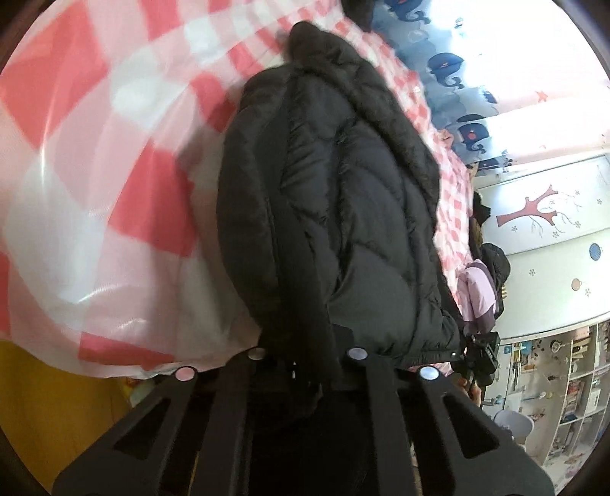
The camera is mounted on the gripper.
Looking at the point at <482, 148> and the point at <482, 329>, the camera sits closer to the point at <482, 329>.
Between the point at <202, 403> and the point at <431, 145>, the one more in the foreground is the point at <202, 403>.
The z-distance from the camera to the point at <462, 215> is 95.3 centimetres.
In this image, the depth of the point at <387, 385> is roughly 6.5 centimetres.
